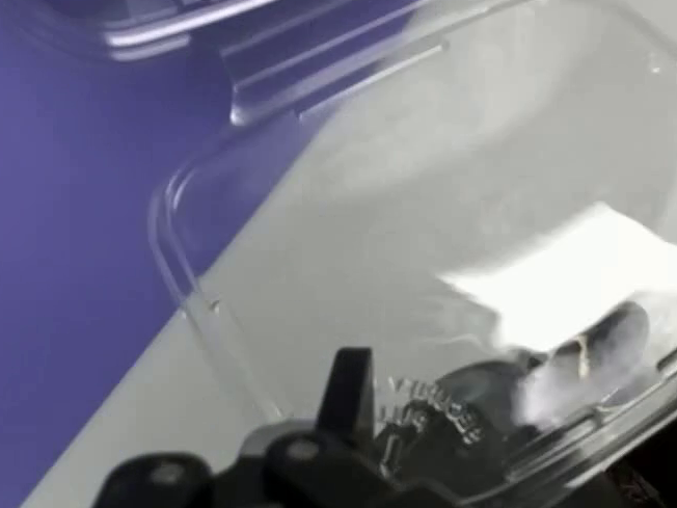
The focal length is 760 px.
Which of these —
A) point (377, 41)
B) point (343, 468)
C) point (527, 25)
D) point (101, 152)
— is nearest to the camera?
point (343, 468)

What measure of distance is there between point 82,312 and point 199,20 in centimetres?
12.8

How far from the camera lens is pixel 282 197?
1.092 ft

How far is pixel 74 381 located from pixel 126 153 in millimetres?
104

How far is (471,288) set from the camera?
386 millimetres

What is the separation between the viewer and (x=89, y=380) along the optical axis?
0.338 metres

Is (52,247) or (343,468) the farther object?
(52,247)

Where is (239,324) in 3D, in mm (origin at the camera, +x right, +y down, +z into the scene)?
(-45, 33, 357)

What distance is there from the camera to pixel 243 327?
14.18 inches

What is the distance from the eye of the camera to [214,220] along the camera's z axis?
0.325 meters

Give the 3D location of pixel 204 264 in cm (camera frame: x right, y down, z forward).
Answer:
(-5.6, 0.5, 33.3)

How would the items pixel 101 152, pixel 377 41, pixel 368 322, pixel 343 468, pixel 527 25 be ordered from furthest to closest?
pixel 368 322
pixel 527 25
pixel 377 41
pixel 101 152
pixel 343 468

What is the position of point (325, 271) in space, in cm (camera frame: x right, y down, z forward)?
(-0.5, 0.9, 36.0)

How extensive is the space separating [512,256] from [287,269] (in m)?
0.119

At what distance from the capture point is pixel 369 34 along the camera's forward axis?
313 mm

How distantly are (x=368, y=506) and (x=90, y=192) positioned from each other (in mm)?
230

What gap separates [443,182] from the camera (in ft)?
1.206

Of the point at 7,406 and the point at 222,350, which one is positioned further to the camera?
the point at 222,350

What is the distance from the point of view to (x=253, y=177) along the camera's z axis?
32.2 centimetres

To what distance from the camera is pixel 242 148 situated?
1.031 feet

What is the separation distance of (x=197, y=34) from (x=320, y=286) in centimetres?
12.8

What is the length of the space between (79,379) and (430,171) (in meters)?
0.179

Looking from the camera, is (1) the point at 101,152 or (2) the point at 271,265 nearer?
(1) the point at 101,152
